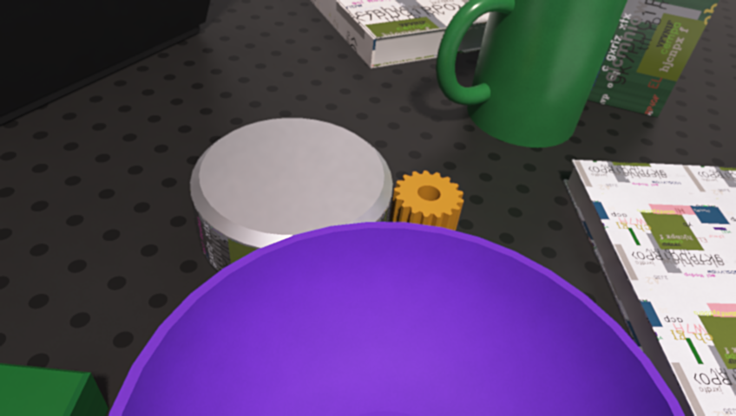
* **depth of the surface at (577, 61):** 28.6 cm
* **the can @ (284, 185) depth (from camera):** 22.7 cm
* **d(the mug @ (529, 65), the gear @ (424, 210)):** 10.5 cm
